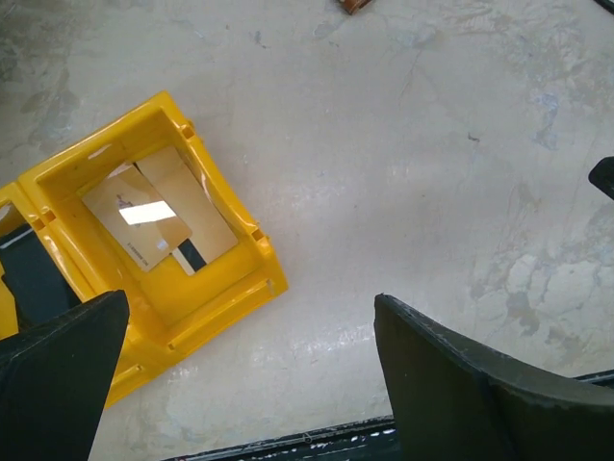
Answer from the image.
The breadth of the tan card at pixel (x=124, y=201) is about 5.3 centimeters.
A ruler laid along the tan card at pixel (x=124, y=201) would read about 8.4 centimeters.
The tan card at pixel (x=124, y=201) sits 35.7 centimeters from the camera.
